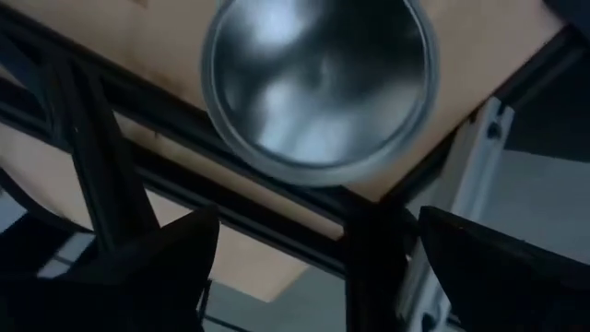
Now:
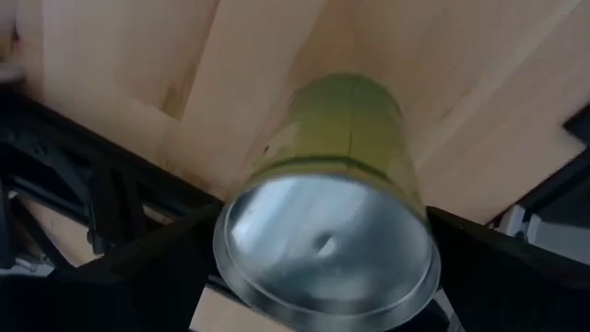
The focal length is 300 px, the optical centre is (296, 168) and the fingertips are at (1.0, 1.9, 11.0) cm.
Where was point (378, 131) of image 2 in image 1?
out of view
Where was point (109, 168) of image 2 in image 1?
[67, 60]
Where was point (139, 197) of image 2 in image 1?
[105, 97]
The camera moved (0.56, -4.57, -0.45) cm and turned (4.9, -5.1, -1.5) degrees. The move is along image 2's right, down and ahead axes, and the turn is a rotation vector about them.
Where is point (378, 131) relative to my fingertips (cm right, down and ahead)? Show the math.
Same point in image 1: out of view, so can't triangulate
Estimated depth ≈ 10.1 cm
Right of the camera = (x − centre x) × depth / focal length = (378 − 296) × 10.1 / 300 = 2.8 cm
Down from the camera = (y − centre y) × depth / focal length = (131 − 168) × 10.1 / 300 = -1.2 cm
From the fingertips = (right, down, depth) − fingertips = (2.8, -1.2, 10.1) − (1.0, 1.9, 11.0) = (1.8, -3.1, -0.9) cm
Is that point where the fingertips would close? no
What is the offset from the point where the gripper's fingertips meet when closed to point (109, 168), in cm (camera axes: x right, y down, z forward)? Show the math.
Same point in image 1: (67, 60)
Lens distortion: small
Without the rotation = (67, 60) rotated by (-4.9, 5.1, 1.5) degrees = (114, 89)
Shift in y = 89 − 168 = -79 px
Pixels from centre = 89 − 168 = -79 px
Depth = (focal length × move down − pixels from centre × move ahead) / shift = (300 × (-4.57) − (-79) × (-0.45)) / (-79) = (-1371 − 35.55) / (-79) = -1406.55 / (-79) = 17.8 cm
Right of the camera ≈ -11.3 cm
Down from the camera ≈ 0.0 cm
From the fingertips = (right, down, depth) − fingertips = (-11.3, 0.0, 17.8) − (1.0, 1.9, 11.0) = (-12.3, -1.9, 6.8) cm
Is that point where the fingertips would close? no
